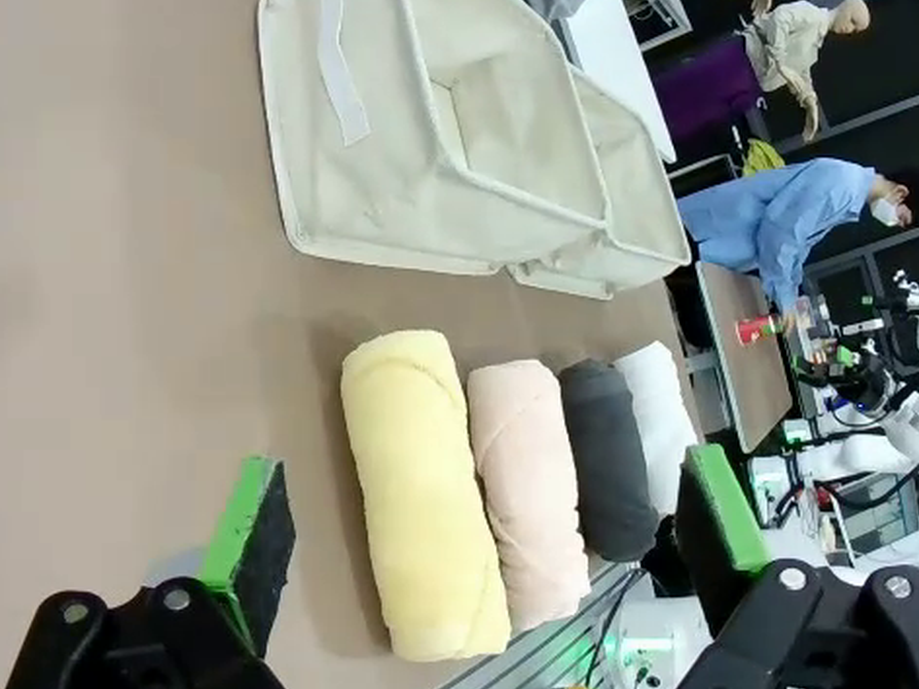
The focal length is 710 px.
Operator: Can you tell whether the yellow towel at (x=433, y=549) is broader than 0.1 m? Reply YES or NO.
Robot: NO.
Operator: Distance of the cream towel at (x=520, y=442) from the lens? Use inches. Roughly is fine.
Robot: I'd say 22 in.
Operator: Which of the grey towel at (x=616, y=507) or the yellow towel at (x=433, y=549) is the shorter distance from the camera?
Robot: Going with the yellow towel.
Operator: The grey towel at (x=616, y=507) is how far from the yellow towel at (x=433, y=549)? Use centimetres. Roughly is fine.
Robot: Around 31 cm.
